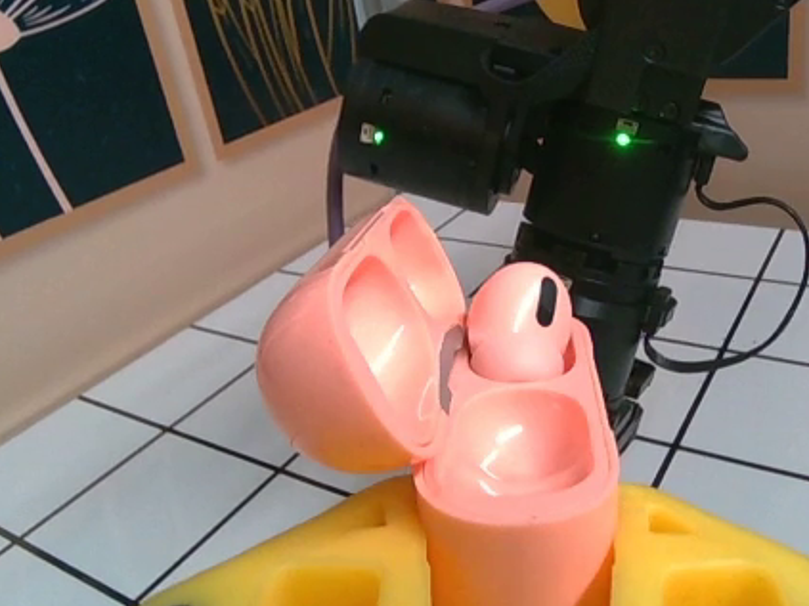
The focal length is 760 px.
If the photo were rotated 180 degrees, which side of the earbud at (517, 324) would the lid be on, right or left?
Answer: Right
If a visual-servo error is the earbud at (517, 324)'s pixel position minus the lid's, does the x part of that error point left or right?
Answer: Right
